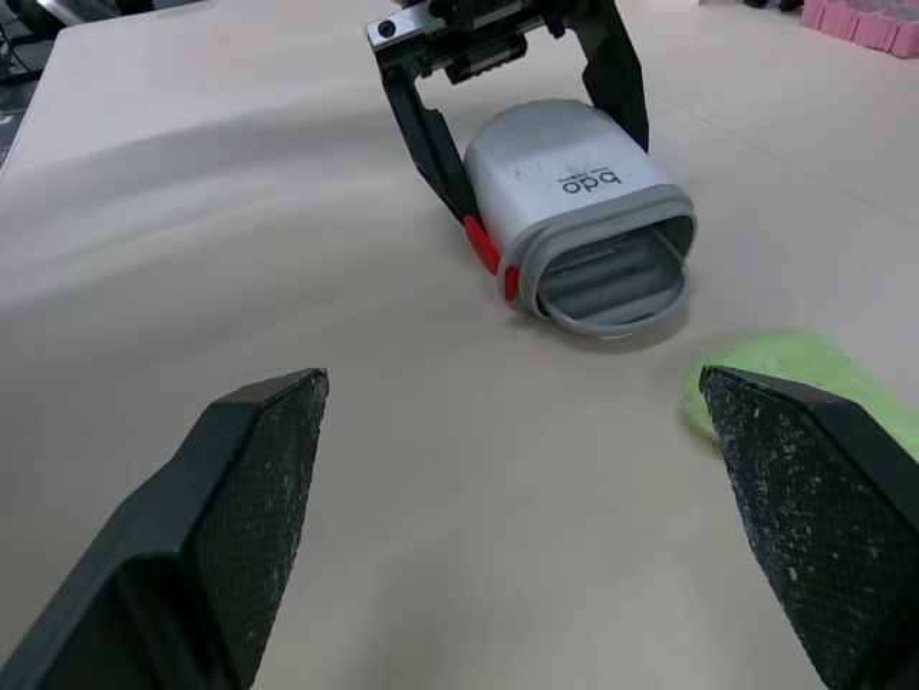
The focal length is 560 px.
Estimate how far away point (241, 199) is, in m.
0.291
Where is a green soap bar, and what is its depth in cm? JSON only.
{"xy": [806, 358], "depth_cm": 15.2}
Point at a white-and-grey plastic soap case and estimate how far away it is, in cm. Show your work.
Pixel: (592, 229)
Edges: (493, 241), (682, 190)
Size in pixels = √((682 − 493)² + (241 − 190)²) = 196 px
True size ≈ 6.6 cm
Distance = focal length × true size / size in pixels = 560 × 6.6 / 196 = 18.9 cm
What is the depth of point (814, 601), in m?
0.071
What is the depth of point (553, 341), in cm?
19.8
